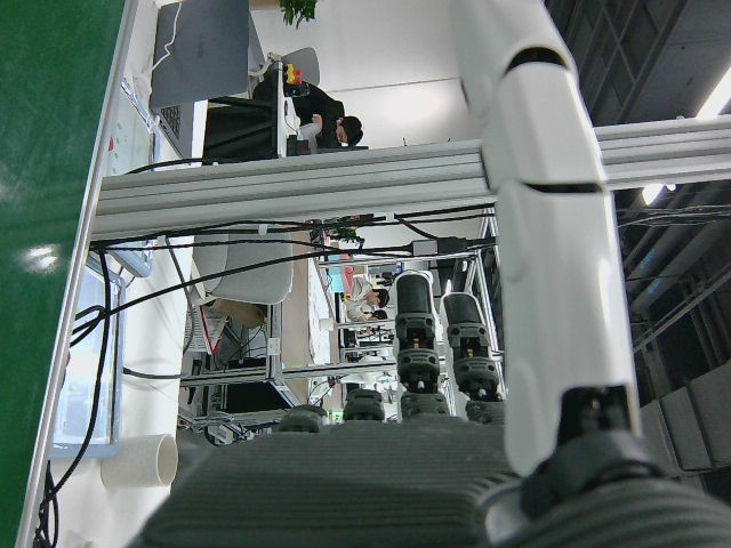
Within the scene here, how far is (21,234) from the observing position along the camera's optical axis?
295 millimetres

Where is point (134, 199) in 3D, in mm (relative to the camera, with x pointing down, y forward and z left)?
(-79, 533, 234)

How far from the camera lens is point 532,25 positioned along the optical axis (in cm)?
11.2

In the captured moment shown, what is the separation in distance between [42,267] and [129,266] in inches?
21.59

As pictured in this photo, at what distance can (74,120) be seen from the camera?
36.3cm

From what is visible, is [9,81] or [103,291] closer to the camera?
[9,81]

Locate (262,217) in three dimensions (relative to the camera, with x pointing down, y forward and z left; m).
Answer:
(-0.060, 0.530, 0.105)

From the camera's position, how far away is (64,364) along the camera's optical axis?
32.2 centimetres

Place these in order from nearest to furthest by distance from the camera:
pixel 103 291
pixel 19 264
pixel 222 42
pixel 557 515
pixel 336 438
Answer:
1. pixel 557 515
2. pixel 336 438
3. pixel 19 264
4. pixel 103 291
5. pixel 222 42

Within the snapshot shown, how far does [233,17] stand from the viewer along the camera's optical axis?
47.00 inches

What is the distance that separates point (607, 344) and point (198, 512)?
0.266 ft

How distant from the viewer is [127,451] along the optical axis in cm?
84.6

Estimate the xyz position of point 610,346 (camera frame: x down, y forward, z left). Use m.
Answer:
(0.012, 0.095, -0.044)

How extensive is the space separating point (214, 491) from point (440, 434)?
0.055 metres

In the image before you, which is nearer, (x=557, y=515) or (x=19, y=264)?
(x=557, y=515)

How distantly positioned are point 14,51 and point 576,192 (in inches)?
13.11

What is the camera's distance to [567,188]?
0.101 m

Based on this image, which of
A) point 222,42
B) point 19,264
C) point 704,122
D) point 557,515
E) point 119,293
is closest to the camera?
point 557,515

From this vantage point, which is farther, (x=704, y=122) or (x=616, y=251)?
(x=704, y=122)

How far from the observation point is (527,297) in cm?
10.2

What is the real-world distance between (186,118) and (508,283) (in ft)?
4.624

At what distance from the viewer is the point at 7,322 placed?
277mm

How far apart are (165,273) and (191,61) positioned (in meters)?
0.474
